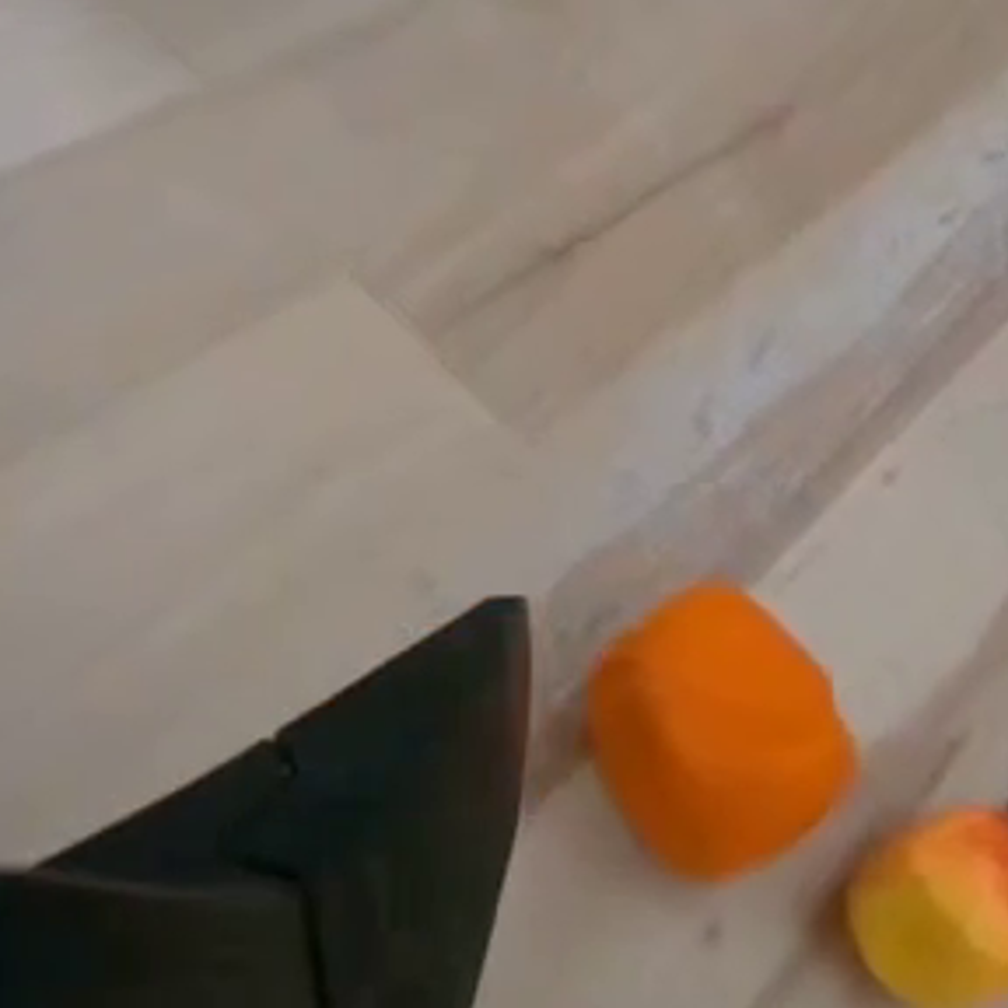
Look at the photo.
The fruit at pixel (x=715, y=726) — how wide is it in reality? 3.5 cm
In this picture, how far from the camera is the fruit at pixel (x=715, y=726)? 15.4 cm
